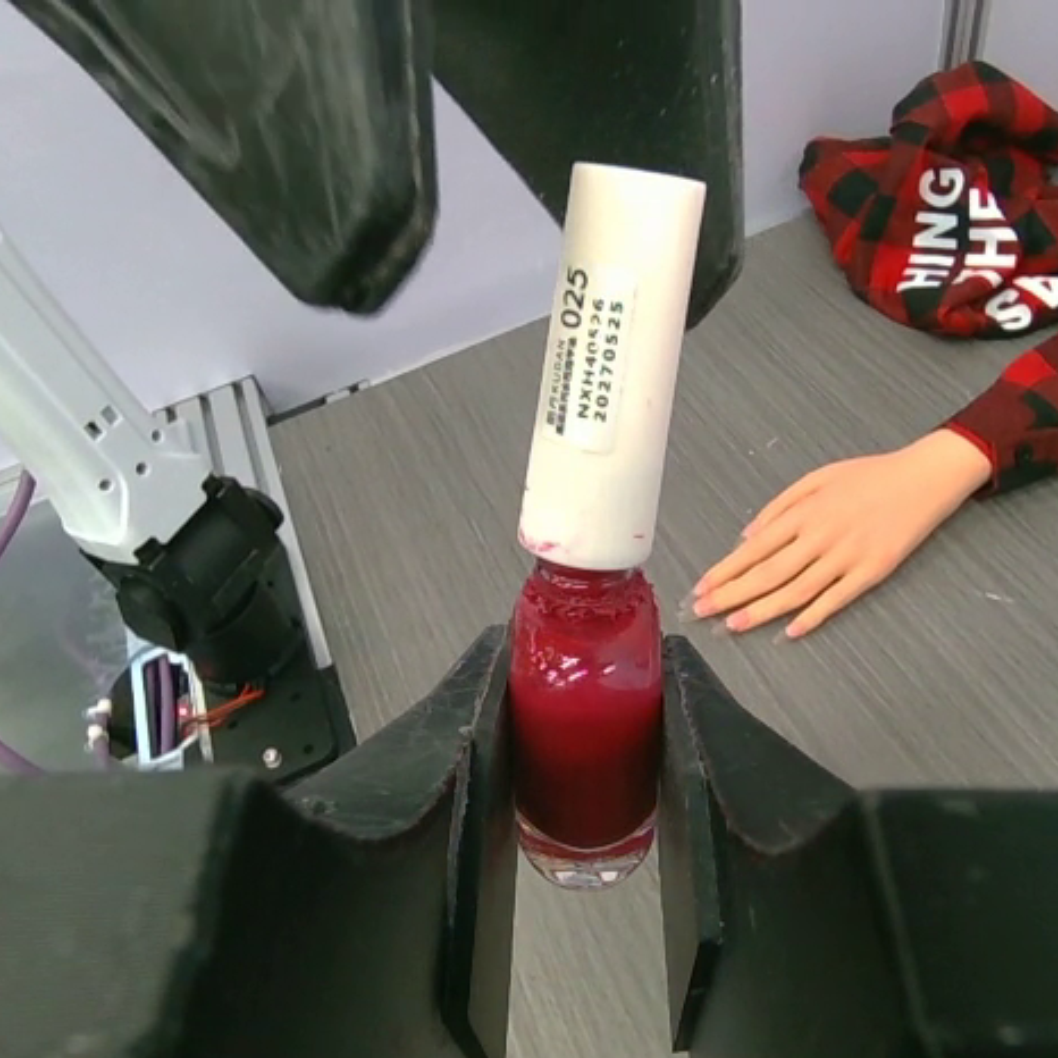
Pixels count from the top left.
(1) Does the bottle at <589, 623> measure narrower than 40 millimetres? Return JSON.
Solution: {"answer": true}
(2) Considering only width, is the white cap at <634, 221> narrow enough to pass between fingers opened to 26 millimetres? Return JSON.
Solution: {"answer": true}
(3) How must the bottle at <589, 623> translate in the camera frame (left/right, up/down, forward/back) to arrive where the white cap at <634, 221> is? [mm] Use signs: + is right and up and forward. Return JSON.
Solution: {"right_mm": 5, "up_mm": 42, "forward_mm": -16}
